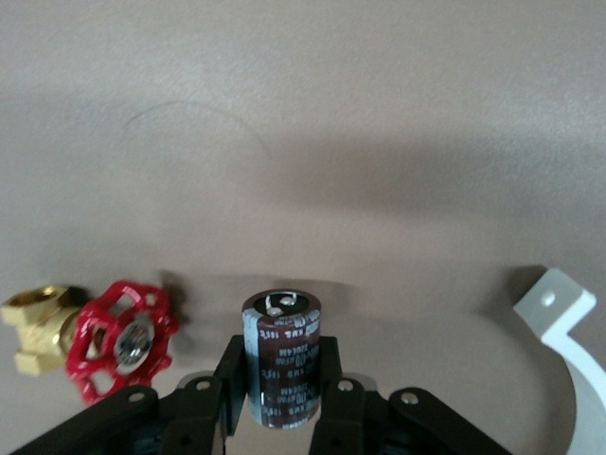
Would the dark brown capacitor go between two walls 2.1 inches apart? Yes
Need depth of the dark brown capacitor from the camera. In inches, please. Digits only. 5.1
Length of the dark brown capacitor (longest side), in inches? Digits only. 2.0
What's the length of the vector from the dark brown capacitor at (281, 360) to the red handwheel at (118, 339), in inches? Digits only. 2.6
